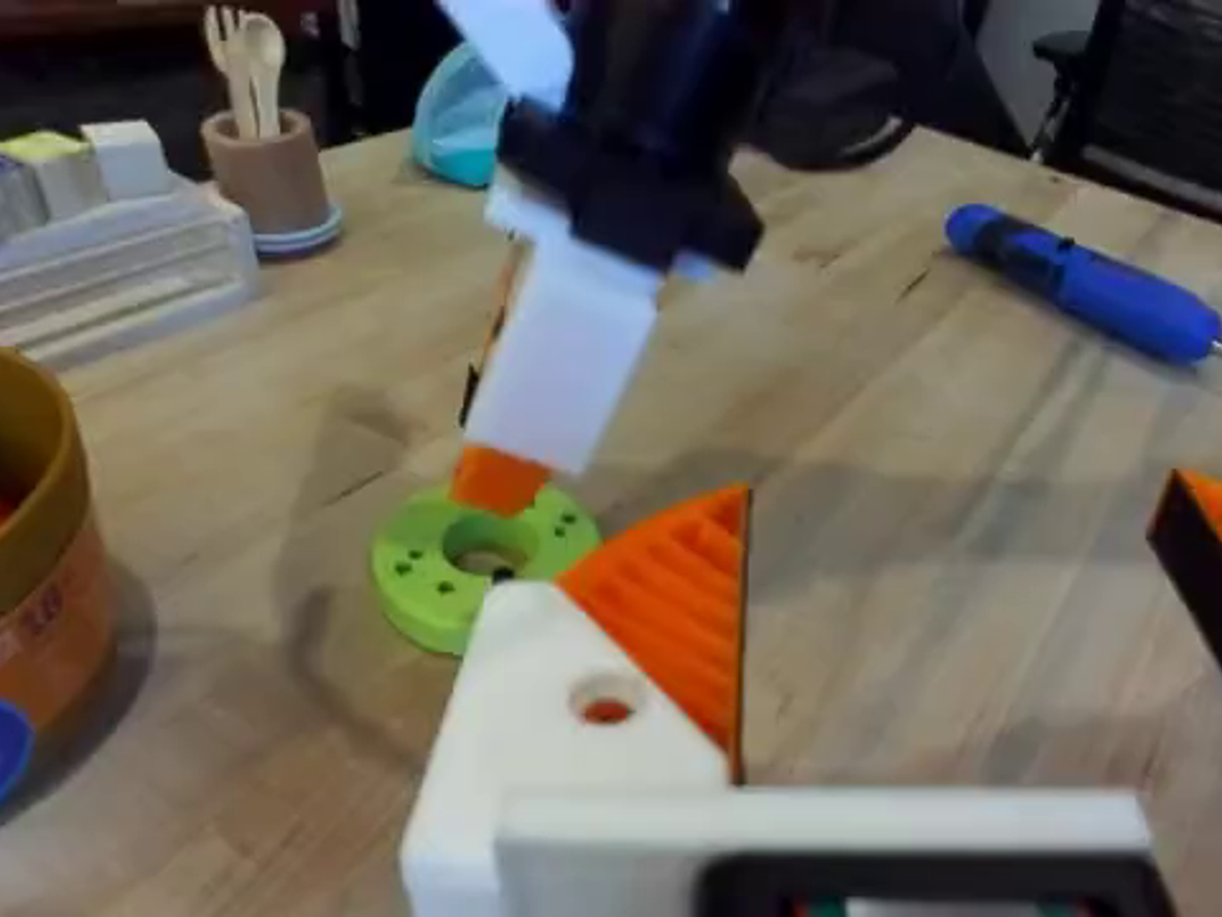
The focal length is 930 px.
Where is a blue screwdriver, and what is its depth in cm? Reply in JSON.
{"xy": [1085, 276], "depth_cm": 62.0}
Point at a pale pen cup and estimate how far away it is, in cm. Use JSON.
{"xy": [266, 159], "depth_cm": 52.5}
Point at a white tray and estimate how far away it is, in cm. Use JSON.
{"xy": [67, 243], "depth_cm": 45.2}
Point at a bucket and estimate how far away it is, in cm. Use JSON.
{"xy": [16, 638], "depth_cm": 25.1}
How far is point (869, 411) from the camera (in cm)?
51.7
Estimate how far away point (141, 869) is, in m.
0.271
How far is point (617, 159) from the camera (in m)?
0.225
